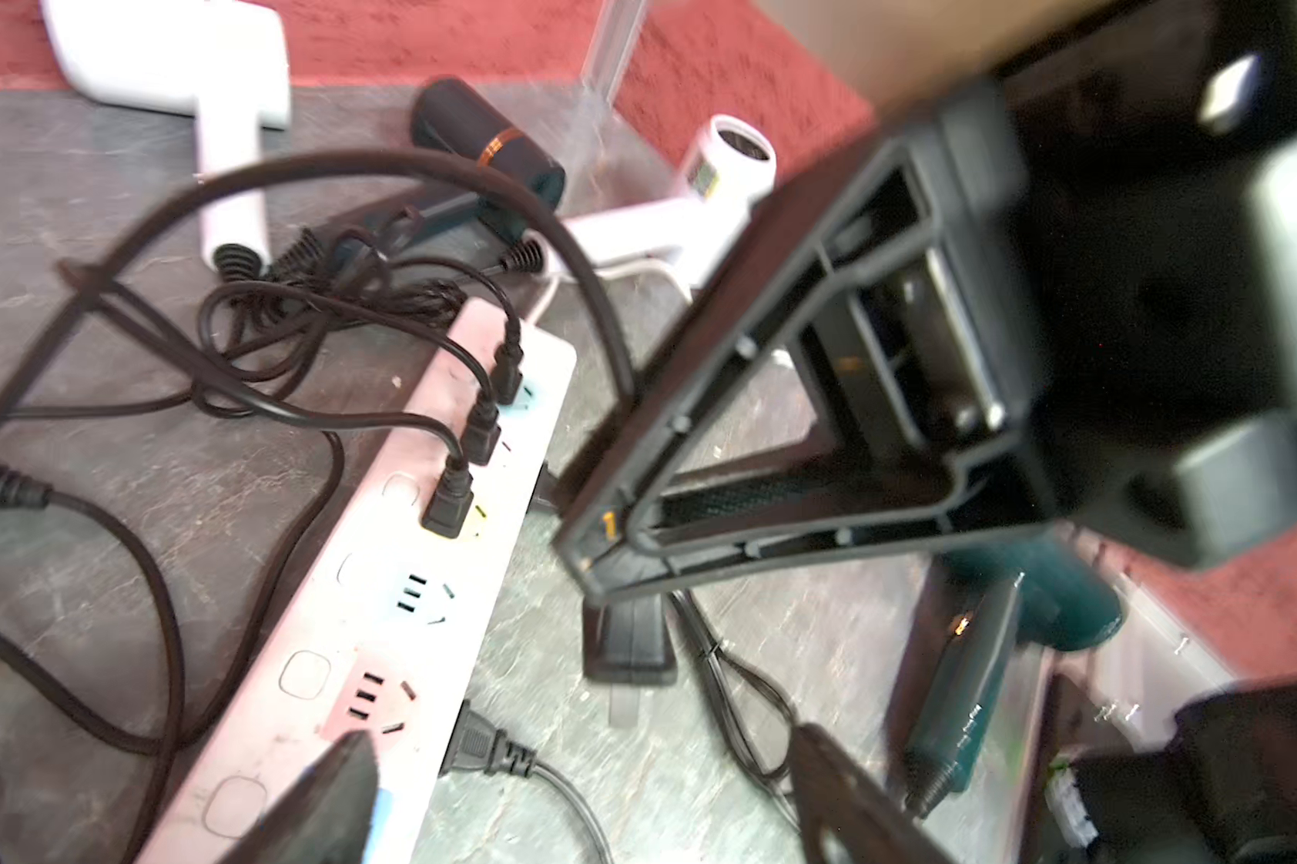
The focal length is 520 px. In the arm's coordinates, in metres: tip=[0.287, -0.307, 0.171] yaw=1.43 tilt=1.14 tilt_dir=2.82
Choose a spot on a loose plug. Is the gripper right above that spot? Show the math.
Loose plug: pixel (480, 748)
Where the gripper would land: (439, 818)
Gap right in the image ≈ 0.010 m
Gap up in the image ≈ 0.022 m
Image right, in the arm's axes = (cos(yaw), sin(yaw)) = (cos(1.43), sin(1.43)) = (0.140, 0.990)
Image up, in the arm's axes = (-sin(yaw), cos(yaw)) = (-0.990, 0.140)
Move = gap right × image right + gap up × image up = 0.010 × (0.140, 0.990) + 0.022 × (-0.990, 0.140) = (-0.020, 0.013) m
New position = tip + move = (0.287, -0.307) + (-0.020, 0.013) = (0.267, -0.294) m
Length of the move = √((-0.020)² + 0.013²) = 0.024 m
Lined up (within 0.02 m)? 0.024 ≥ 0.02, so no
